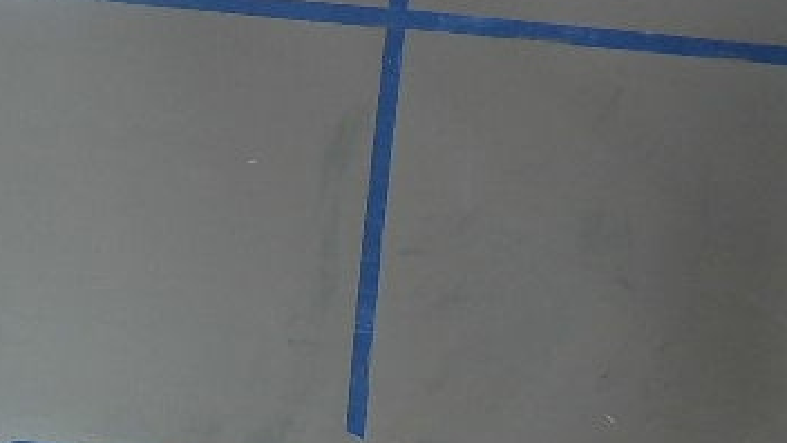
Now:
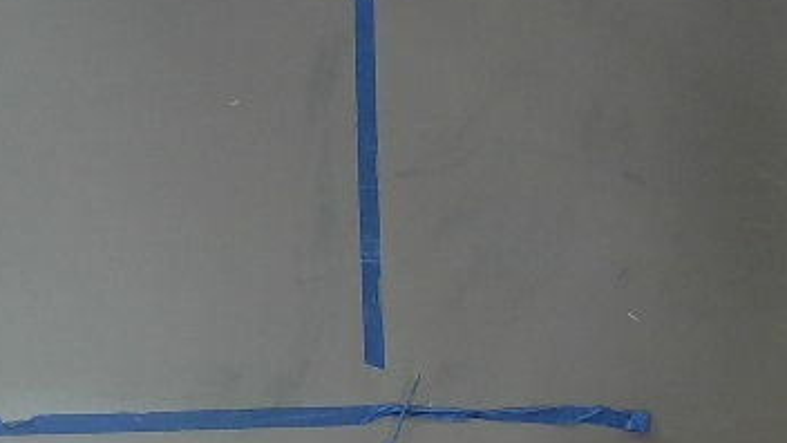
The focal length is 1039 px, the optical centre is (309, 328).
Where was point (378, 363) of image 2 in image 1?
[359, 432]
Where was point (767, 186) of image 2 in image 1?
[754, 310]
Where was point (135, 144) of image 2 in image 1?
[150, 188]
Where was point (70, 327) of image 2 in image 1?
[62, 358]
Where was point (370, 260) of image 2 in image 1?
[363, 331]
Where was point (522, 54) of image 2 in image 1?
[534, 152]
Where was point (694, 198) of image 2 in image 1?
[683, 311]
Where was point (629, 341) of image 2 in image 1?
[604, 442]
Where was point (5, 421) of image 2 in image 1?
out of view
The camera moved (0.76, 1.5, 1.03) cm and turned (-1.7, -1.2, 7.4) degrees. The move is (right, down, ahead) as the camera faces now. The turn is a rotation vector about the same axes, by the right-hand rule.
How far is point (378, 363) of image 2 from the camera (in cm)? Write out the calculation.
In image 1: (359, 432)
Lens distortion: small
With the camera's turn undone = (359, 432) rotated by (1.7, 1.2, -7.4) degrees = (392, 392)
Parallax in y = 392 - 363 = 29 px
Pixels from centre = 392 - 328 = 64 px
Depth = (focal length * move down - pixels from centre * move ahead) / parallax = (1039 * 1.5 - 64 * 1.03) / 29 = (1558.5 - 65.92) / 29 = 1492.58 / 29 = 51.5 cm
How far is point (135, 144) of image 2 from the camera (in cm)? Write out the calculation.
In image 1: (150, 188)
Lens distortion: small
With the camera's turn undone = (150, 188) rotated by (1.7, 1.2, -7.4) degrees = (153, 177)
Parallax in y = 177 - 144 = 33 px
Pixels from centre = 177 - 328 = -151 px
Depth = (focal length * move down - pixels from centre * move ahead) / parallax = (1039 * 1.5 - (-151) * 1.03) / 33 = (1558.5 - (-155.53)) / 33 = 1714.03 / 33 = 51.9 cm
